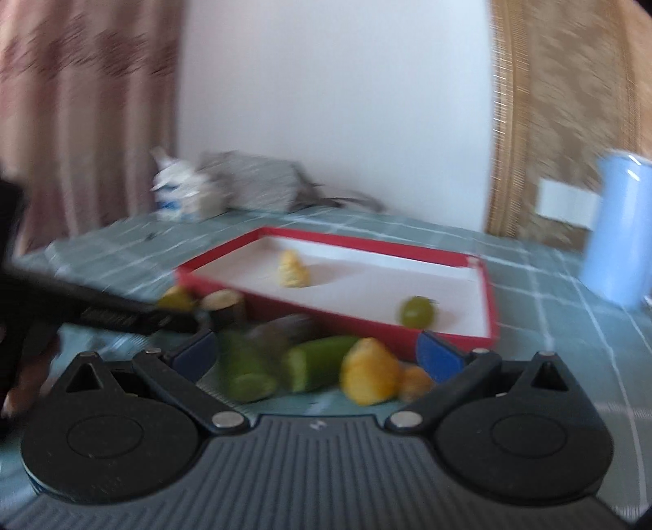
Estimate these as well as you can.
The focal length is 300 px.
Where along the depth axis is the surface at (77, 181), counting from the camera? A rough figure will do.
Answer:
About 84 centimeters.
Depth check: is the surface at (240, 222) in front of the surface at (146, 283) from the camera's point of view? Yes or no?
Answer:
No.
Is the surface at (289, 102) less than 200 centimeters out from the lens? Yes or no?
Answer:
Yes.
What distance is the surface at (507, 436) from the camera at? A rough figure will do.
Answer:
About 4 centimeters.
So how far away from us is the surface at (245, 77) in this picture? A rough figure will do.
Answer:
About 95 centimeters.
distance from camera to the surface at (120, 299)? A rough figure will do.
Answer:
About 16 centimeters.
